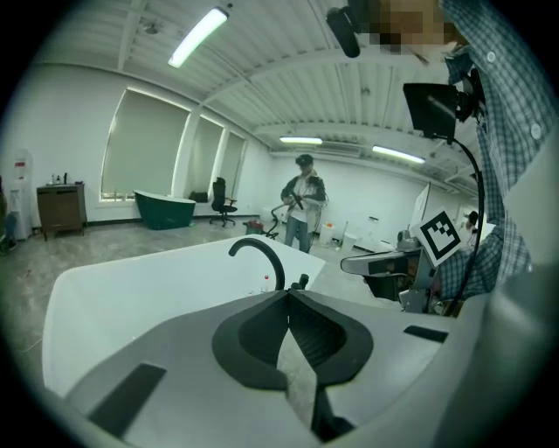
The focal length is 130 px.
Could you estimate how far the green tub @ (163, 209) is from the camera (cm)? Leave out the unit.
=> 188.7
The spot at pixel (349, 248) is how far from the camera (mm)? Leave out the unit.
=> 3462
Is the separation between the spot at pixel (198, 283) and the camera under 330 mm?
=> No.
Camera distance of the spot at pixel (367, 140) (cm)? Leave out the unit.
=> 263.4
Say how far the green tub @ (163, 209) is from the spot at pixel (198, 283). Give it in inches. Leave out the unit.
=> 79.2
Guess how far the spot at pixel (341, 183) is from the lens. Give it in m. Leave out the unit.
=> 3.897
